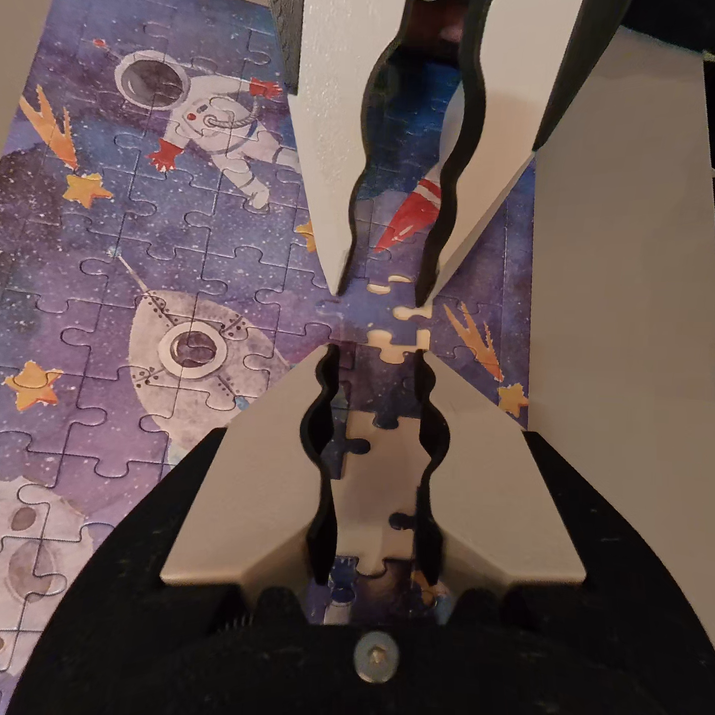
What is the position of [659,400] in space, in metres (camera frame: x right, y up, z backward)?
(0.141, -0.020, -0.170)

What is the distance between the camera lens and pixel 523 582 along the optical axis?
58 millimetres

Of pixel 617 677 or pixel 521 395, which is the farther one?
pixel 521 395

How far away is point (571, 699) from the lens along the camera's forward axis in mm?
41

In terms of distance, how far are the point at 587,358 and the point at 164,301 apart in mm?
179

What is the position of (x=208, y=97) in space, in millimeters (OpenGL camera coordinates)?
(-61, 107, -179)

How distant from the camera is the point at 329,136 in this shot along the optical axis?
12.0cm

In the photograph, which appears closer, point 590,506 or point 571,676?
point 571,676

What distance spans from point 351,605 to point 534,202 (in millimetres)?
193

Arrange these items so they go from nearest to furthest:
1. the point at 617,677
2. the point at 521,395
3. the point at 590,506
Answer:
the point at 617,677 → the point at 590,506 → the point at 521,395

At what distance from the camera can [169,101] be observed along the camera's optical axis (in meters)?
0.176

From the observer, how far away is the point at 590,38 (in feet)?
0.361

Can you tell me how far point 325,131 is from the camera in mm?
120

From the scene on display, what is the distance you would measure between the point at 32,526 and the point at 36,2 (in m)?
0.204

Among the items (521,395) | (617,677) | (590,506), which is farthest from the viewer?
(521,395)

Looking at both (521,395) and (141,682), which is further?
(521,395)

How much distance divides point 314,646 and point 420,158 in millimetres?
190

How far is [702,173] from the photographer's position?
20.8 centimetres

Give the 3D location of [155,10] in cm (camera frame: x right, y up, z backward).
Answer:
(-8.4, 14.6, -18.6)

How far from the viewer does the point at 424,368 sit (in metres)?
0.124

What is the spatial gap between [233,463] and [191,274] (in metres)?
0.098

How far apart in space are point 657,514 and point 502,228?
0.477 feet

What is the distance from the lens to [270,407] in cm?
10.3
